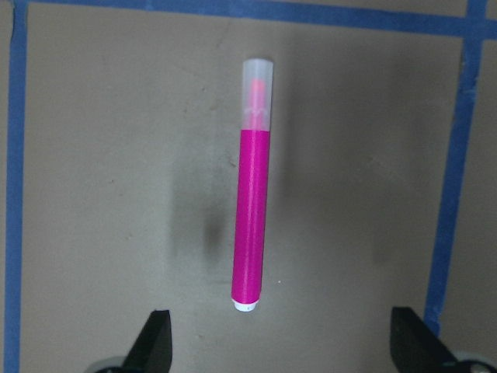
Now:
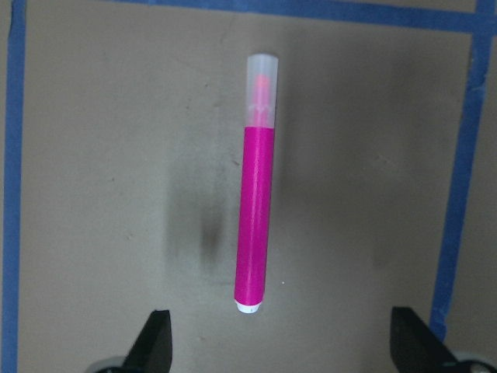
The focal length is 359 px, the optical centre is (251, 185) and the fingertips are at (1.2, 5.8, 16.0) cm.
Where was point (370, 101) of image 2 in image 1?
[364, 104]
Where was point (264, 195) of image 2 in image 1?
[260, 196]
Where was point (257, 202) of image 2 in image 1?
[253, 202]
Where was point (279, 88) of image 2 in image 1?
[274, 92]
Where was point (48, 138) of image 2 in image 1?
[49, 141]
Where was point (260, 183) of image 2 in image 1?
[256, 184]
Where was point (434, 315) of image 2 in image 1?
[428, 313]
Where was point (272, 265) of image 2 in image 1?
[269, 264]
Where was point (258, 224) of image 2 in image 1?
[255, 224]
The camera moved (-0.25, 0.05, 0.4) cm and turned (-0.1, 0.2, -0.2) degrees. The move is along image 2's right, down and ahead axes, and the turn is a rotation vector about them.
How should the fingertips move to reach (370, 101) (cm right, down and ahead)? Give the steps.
Same point in image 1: (364, 104)
Lens distortion: small
Without the rotation = (364, 104) rotated by (0.1, -0.2, 0.2) degrees = (363, 104)
Parallax in x = 363 − 370 = -7 px, too small to triangulate
Depth by eye ≈ 17.8 cm
Right of the camera = (x − centre x) × depth ÷ focal length = (370 − 251) × 17.8 ÷ 359 = 5.9 cm
Down from the camera = (y − centre y) × depth ÷ focal length = (101 − 185) × 17.8 ÷ 359 = -4.2 cm
Offset = (right, down, depth) − fingertips = (5.9, -4.2, 17.8) − (1.2, 5.8, 16.0) = (4.7, -10.0, 1.8) cm
If I closed now, would that point be between the fingertips? no
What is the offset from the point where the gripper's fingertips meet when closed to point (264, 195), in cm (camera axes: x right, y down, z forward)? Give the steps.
Same point in image 1: (260, 196)
Lens distortion: small
Without the rotation = (260, 196) rotated by (0.1, -0.2, 0.2) degrees = (259, 195)
Parallax in x = 259 − 264 = -5 px, too small to triangulate
Depth by eye ≈ 17.9 cm
Right of the camera = (x − centre x) × depth ÷ focal length = (264 − 251) × 17.9 ÷ 359 = 0.6 cm
Down from the camera = (y − centre y) × depth ÷ focal length = (195 − 185) × 17.9 ÷ 359 = 0.5 cm
Offset = (right, down, depth) − fingertips = (0.6, 0.5, 17.9) − (1.2, 5.8, 16.0) = (-0.6, -5.3, 1.9) cm
If I closed now, would that point be between the fingertips? no
